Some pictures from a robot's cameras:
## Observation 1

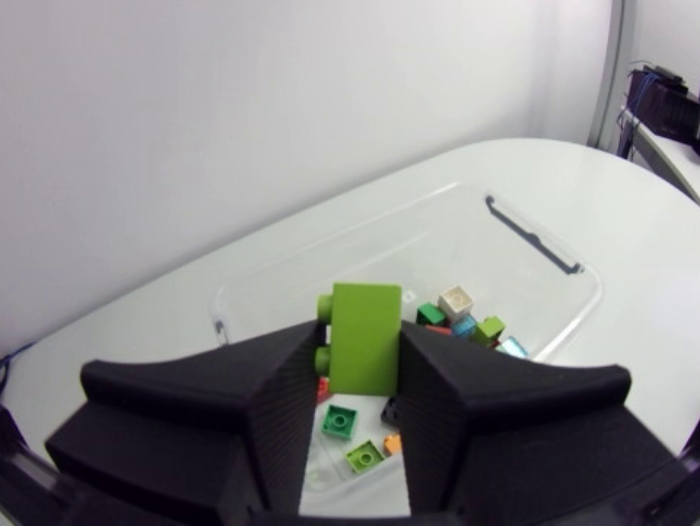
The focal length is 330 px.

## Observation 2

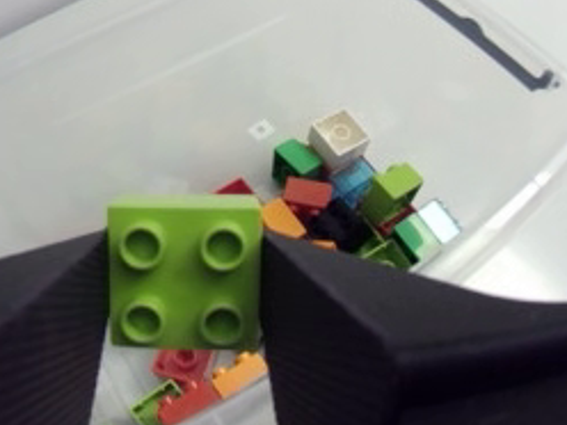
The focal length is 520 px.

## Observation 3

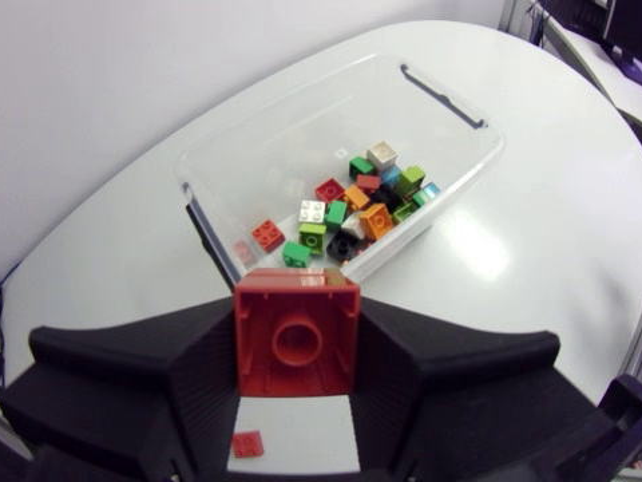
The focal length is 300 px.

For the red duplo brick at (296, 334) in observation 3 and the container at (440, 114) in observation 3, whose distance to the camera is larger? container
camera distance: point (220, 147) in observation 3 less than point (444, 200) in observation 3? nope
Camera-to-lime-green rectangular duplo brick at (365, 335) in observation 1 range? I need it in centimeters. 10.3
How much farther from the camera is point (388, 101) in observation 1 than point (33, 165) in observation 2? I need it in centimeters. 31.5
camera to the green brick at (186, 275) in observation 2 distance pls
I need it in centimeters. 10.5
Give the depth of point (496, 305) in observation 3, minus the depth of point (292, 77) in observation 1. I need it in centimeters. -9.7
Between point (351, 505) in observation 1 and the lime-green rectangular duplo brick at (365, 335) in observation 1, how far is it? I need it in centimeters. 27.9
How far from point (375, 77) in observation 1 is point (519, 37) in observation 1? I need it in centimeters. 47.5
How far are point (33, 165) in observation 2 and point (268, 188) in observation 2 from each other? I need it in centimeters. 17.3
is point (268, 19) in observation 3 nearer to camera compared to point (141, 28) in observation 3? nope
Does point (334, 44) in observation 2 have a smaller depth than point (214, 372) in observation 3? nope
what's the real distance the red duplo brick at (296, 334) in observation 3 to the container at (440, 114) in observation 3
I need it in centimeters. 31.6
